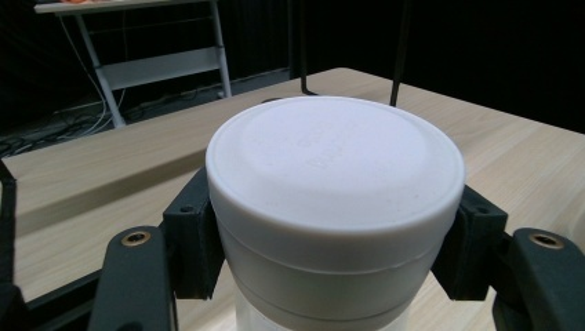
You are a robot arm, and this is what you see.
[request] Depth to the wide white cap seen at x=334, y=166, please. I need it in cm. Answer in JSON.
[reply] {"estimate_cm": 6.8}
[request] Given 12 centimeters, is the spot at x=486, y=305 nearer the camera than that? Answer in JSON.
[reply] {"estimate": false}
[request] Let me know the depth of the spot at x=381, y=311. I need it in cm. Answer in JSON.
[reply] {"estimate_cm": 6.8}
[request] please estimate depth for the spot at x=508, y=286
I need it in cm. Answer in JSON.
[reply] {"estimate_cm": 6.4}
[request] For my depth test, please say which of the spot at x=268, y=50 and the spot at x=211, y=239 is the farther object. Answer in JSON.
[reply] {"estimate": "spot at x=268, y=50"}
